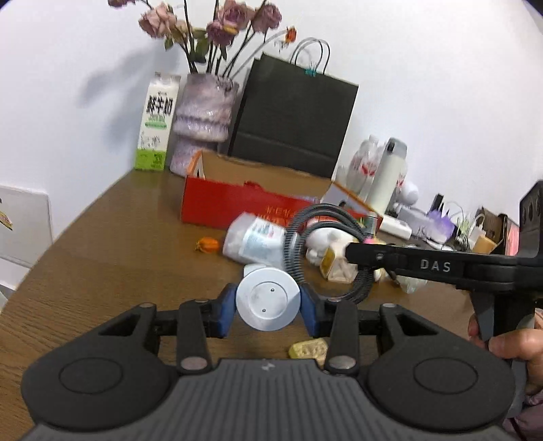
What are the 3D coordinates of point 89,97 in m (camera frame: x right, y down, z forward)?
(-0.504, -0.365, 0.508)

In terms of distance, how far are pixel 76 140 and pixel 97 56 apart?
0.835 feet

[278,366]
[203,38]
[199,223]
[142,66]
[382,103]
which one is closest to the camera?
[278,366]

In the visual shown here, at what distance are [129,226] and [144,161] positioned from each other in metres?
0.292

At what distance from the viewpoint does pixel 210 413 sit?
4.1cm

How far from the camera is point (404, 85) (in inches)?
25.68

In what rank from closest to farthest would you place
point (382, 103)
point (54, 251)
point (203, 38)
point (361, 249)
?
point (361, 249) < point (54, 251) < point (203, 38) < point (382, 103)

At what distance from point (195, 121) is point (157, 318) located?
498 mm

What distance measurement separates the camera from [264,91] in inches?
20.33

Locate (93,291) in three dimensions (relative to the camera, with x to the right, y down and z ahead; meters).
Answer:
(-0.161, 0.059, 0.187)

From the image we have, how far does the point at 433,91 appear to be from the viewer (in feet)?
2.197

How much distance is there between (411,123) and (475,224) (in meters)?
0.594

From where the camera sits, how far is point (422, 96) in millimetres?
676

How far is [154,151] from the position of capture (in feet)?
1.738

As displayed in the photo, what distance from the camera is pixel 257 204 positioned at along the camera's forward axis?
0.358 m

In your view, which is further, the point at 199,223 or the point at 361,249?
the point at 199,223

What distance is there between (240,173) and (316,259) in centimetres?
30.6

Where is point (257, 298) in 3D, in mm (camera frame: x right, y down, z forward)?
(-7, 39, 136)

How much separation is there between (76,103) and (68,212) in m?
0.345

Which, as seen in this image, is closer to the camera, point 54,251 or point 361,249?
point 361,249

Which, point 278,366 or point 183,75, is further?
point 183,75

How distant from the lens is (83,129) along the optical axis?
541 millimetres

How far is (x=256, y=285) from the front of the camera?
138 millimetres
